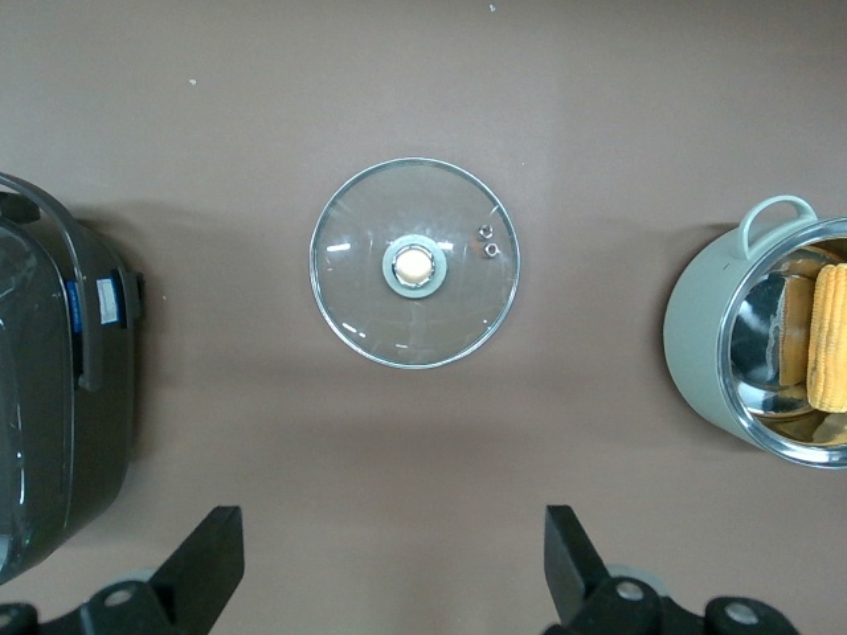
How far in front of the tool tip does the cooker near [60, 412] sit along the gripper's axis, ignoring sideways offset?
28.0cm.
How far in front of the tool tip does the lid near [416, 262] sit along the gripper's axis, ignoring sideways offset?
39.0cm.
Operator question: is the cooker near [60, 412] on the right of the gripper? Answer yes or no.
No.
For the lid near [416, 262], give the up-or-down offset from the gripper's boresight in the wrist image.
Up by 9.3cm.
